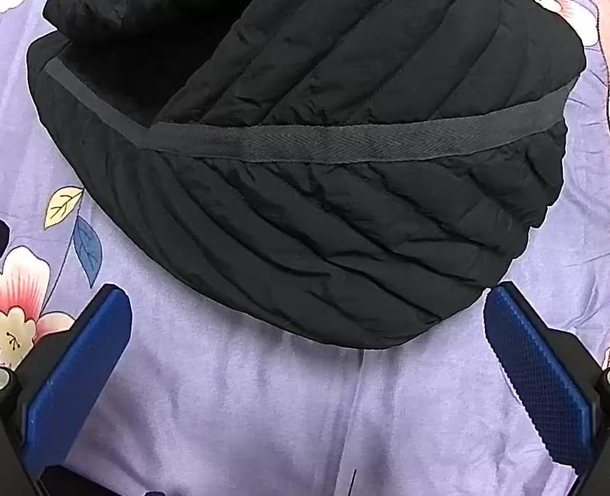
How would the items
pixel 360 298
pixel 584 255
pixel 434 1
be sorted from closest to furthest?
pixel 434 1
pixel 360 298
pixel 584 255

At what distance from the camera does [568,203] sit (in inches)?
12.41

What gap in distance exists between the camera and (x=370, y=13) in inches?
5.86

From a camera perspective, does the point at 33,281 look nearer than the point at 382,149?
No

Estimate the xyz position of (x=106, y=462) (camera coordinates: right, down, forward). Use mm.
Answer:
(-148, 171, 284)

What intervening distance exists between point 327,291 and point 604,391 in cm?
16.1

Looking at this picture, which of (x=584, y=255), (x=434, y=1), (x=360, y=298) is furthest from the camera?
(x=584, y=255)

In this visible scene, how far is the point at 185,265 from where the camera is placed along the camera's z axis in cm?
24.3

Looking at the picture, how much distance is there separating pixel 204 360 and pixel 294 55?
0.710 ft

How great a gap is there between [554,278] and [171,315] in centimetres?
29.0

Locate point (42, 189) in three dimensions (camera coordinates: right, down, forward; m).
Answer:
(-0.213, -0.039, 0.309)

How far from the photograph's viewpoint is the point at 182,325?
0.980 feet

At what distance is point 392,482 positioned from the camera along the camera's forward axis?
28.6cm

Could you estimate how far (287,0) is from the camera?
14.9 centimetres

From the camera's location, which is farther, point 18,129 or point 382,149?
point 18,129

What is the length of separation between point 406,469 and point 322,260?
0.184 meters

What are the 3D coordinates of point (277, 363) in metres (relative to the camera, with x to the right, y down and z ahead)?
(-0.019, 0.081, 0.297)

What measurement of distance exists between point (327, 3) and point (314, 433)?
26.6 centimetres

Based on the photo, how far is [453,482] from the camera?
286 mm

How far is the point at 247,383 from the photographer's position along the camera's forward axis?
295 mm

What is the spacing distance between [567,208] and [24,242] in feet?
1.451

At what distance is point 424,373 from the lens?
0.967 ft
